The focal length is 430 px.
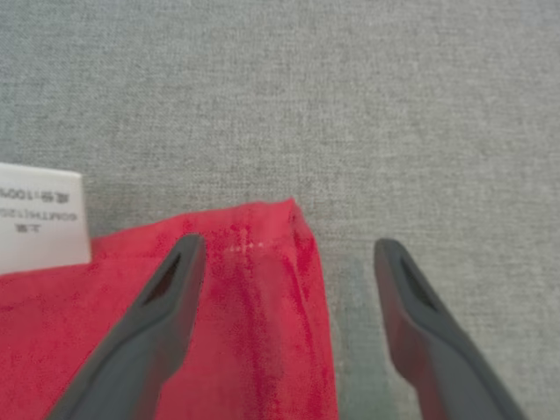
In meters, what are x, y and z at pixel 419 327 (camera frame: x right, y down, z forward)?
(0.025, 0.021, 0.076)

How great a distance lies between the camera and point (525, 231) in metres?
0.134

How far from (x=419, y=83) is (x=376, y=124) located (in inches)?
0.93

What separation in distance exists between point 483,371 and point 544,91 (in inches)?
4.96

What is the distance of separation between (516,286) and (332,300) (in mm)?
58

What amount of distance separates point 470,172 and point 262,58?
0.081 meters

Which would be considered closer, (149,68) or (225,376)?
(225,376)

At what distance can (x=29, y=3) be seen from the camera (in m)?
0.159

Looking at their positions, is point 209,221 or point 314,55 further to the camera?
point 314,55

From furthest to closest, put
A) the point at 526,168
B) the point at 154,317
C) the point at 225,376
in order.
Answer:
the point at 526,168 > the point at 225,376 > the point at 154,317

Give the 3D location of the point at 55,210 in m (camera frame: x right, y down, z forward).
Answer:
(-0.052, 0.000, 0.101)

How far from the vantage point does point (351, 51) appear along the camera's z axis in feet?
0.507

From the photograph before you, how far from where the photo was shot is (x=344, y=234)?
131 millimetres

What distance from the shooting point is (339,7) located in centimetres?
16.2

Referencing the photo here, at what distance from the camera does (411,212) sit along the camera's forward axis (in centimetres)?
13.4

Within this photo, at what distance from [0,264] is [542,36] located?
195 millimetres

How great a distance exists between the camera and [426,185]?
0.137m

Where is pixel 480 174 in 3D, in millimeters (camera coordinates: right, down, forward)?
(66, -12, 140)

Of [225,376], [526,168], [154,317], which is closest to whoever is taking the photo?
[154,317]

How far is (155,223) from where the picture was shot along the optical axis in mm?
128

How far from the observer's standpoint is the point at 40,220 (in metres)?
0.101

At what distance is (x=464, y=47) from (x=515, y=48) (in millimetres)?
20

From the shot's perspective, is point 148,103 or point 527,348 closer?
point 527,348
